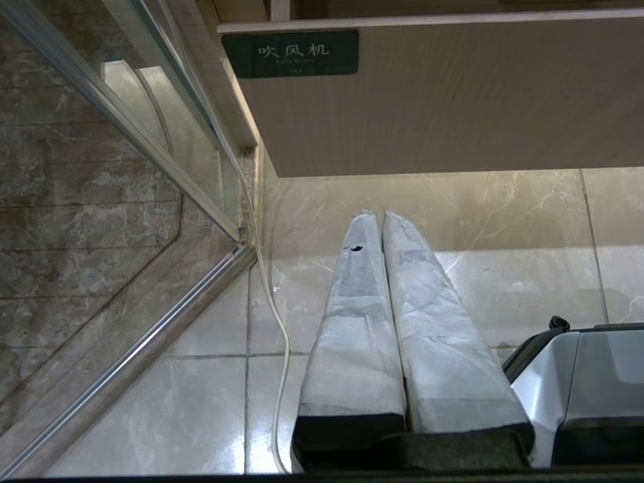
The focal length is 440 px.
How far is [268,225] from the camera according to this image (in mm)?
783

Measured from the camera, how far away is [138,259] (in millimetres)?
757

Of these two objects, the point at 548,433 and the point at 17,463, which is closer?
the point at 548,433

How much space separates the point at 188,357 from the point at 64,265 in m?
0.268

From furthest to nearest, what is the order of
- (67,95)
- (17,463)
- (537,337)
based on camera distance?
(67,95) → (17,463) → (537,337)

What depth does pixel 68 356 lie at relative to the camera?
72.4cm

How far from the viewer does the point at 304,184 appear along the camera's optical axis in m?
0.799

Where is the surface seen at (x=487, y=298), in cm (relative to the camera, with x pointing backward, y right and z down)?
(-72.2, 27.8, 9.6)

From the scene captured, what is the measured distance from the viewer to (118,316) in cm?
73.3

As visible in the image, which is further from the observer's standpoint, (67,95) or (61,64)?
(67,95)

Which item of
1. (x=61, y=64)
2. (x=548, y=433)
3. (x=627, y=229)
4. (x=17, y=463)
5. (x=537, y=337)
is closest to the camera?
(x=61, y=64)

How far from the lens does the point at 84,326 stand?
2.407 feet

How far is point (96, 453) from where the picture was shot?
0.697 m

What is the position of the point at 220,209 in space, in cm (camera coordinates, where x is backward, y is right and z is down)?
(-63.2, -14.4, -4.4)

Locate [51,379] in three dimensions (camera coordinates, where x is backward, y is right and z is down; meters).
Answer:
(-0.718, -0.434, 0.222)

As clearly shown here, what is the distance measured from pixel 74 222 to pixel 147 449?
1.327ft

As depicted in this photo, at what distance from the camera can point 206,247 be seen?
73.6cm

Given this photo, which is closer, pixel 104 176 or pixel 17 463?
pixel 17 463

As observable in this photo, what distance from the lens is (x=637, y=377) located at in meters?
0.450

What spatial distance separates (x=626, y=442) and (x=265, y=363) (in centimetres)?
49.3

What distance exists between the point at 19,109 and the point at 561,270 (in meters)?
1.034

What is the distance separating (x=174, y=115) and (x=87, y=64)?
0.521ft

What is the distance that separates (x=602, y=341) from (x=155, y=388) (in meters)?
0.641
